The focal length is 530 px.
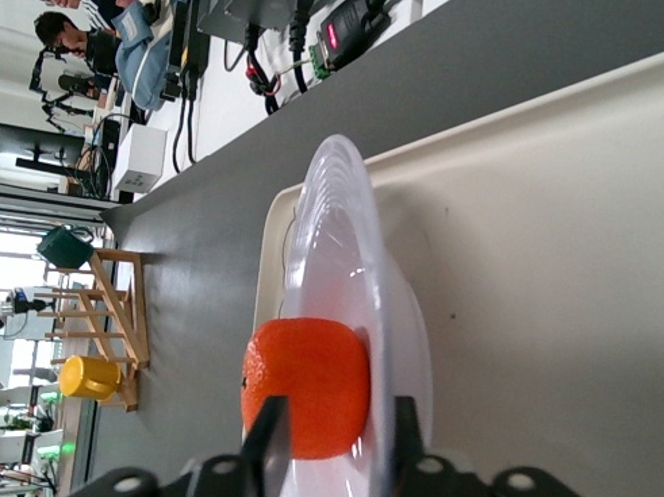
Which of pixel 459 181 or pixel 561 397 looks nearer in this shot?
pixel 561 397

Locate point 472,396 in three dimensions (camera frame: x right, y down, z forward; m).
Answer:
(0.058, 0.061, 0.211)

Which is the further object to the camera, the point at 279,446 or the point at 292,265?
the point at 292,265

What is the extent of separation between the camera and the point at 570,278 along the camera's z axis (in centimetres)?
17.7

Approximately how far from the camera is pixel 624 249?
0.528 ft

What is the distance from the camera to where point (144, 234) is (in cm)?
103.3

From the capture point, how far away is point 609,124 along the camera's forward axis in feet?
0.56

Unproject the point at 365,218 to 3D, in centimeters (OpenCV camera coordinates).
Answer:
(1.2, -1.1, 18.6)

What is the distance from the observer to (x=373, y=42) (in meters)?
0.35

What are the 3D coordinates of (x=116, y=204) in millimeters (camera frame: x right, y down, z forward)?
(-557, -114, 1386)

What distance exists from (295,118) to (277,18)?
0.12m

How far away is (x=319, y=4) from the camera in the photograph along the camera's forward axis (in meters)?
0.42

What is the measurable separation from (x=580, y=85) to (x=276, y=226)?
0.28 metres

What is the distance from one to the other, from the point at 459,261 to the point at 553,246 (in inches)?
1.95

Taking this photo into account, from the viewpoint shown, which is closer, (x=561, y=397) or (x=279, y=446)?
(x=279, y=446)

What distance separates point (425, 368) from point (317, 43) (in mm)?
267

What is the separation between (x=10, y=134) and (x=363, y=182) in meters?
2.62

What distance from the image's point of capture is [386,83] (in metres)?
0.31

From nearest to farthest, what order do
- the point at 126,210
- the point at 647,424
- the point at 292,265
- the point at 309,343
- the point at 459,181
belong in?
the point at 647,424 < the point at 309,343 < the point at 459,181 < the point at 292,265 < the point at 126,210

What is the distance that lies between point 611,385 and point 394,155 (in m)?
0.15

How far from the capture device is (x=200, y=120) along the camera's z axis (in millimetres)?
796

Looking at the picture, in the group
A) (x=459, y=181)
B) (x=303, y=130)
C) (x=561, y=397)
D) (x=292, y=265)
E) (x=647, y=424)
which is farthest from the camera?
(x=303, y=130)

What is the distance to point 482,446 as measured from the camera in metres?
0.20
